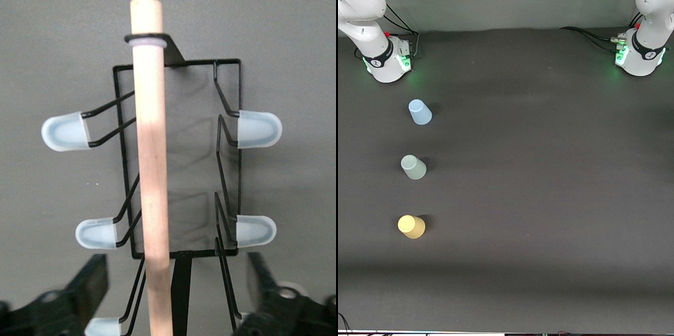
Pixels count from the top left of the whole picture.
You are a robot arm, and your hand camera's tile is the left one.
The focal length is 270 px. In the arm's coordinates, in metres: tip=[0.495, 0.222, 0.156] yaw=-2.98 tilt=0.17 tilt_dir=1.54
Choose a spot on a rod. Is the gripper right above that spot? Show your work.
Rod: at (150, 140)
Going straight down, the gripper lands at: (178, 273)
Offset right in the image ~ -0.008 m
Offset up in the image ~ 0.084 m
Image right, in the arm's axes = (cos(yaw), sin(yaw)) = (cos(-2.98), sin(-2.98)) = (-0.987, -0.161)
Image up, in the arm's axes = (-sin(yaw), cos(yaw)) = (0.161, -0.987)
Move = offset right * image right + offset up * image up = -0.008 * (-0.987, -0.161) + 0.084 * (0.161, -0.987) = (0.021, -0.082) m
Target = tip + move = (0.495, 0.222) + (0.021, -0.082) = (0.516, 0.140) m
Length of the move = sqrt(0.021**2 + (-0.082)**2) = 0.085 m
Lined up (within 0.02 m)? 0.085 >= 0.02, so no
